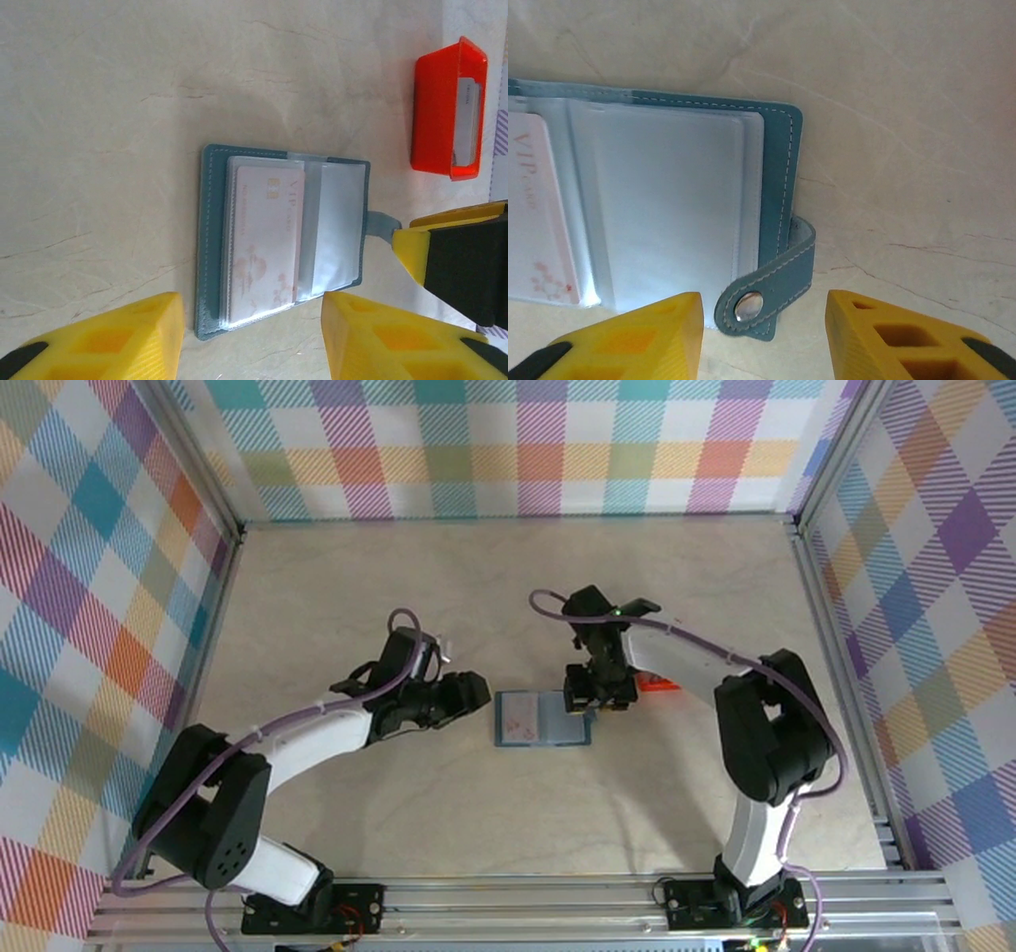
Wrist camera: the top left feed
The red tray at (445, 106) within 50 cm of the fingers' ends? Write 1 for yes and 0 for no. 1
